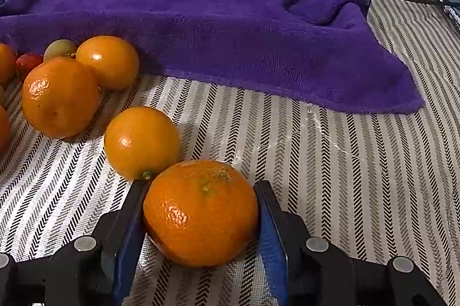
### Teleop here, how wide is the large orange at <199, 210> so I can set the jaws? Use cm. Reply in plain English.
The large orange at <199, 210> is roughly 3.9 centimeters across.

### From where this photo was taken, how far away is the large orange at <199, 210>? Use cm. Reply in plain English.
The distance between the camera and the large orange at <199, 210> comes out to 9.2 centimeters.

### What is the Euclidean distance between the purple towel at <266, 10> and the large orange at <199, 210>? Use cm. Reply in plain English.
The 3D distance between the purple towel at <266, 10> and the large orange at <199, 210> comes to 16.6 centimeters.

